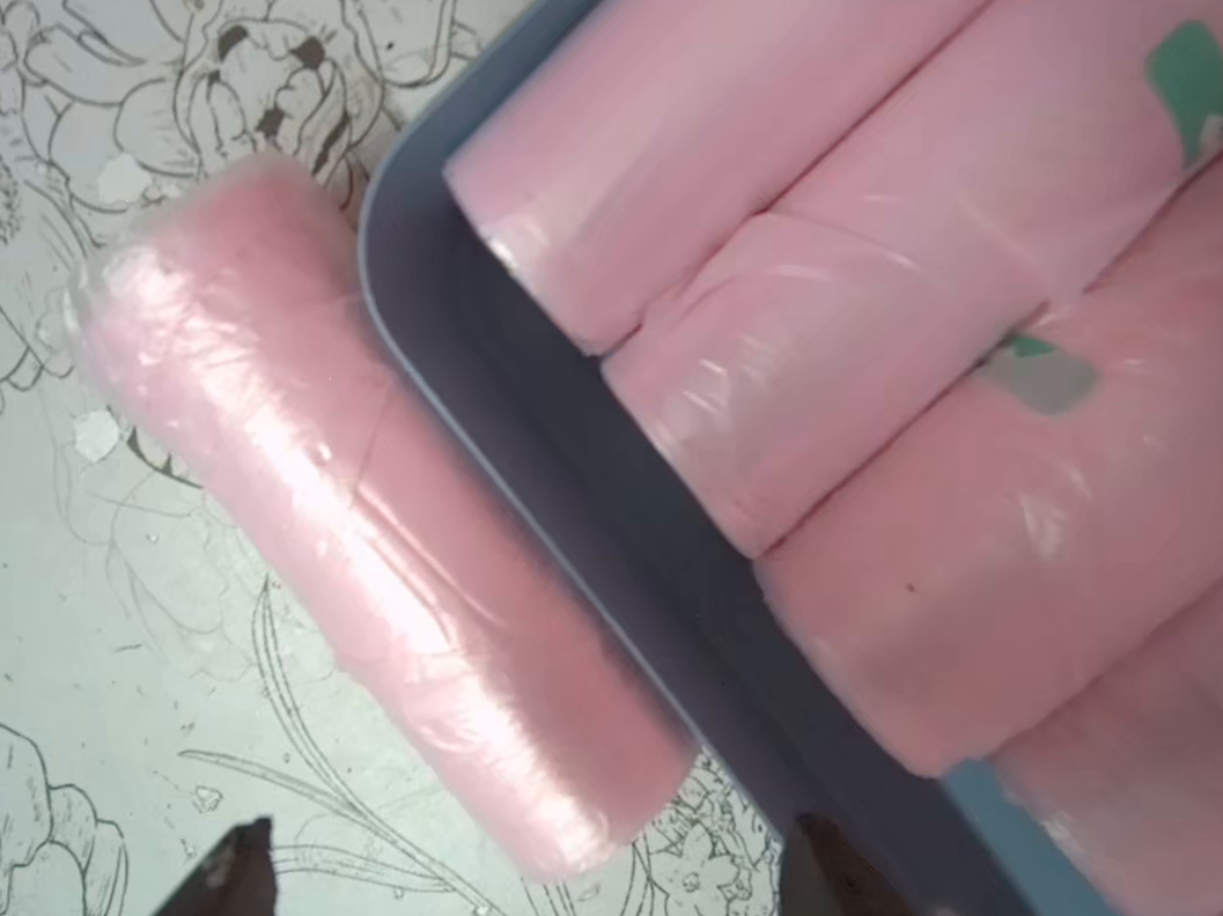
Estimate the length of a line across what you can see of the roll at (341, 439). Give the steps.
Physical size ~ 13.0 cm
Opposite edges: (154, 221), (660, 810)
Size in the image = sqrt((660 - 154)**2 + (810 - 221)**2) = 777 px
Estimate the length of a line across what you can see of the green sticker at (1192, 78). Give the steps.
Physical size ~ 1.8 cm
Opposite edges: (1172, 30), (1220, 146)
Size in the image = sqrt((1220 - 1172)**2 + (146 - 30)**2) = 126 px
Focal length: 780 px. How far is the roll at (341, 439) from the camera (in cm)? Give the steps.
Depth = focal length * physical size / size in the image = 780 * 13.0 / 777 = 13.1 cm
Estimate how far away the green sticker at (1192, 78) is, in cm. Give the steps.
Depth = focal length * physical size / size in the image = 780 * 1.8 / 126 = 11.1 cm
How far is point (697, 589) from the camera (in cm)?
17.4
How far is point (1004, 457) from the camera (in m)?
0.125
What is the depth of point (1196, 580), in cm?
12.1
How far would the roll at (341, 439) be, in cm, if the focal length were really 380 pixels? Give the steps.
Depth = focal length * physical size / size in the image = 380 * 13.0 / 777 = 6.4 cm
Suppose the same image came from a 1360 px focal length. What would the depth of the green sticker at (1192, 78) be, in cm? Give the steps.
Depth = focal length * physical size / size in the image = 1360 * 1.8 / 126 = 19.4 cm
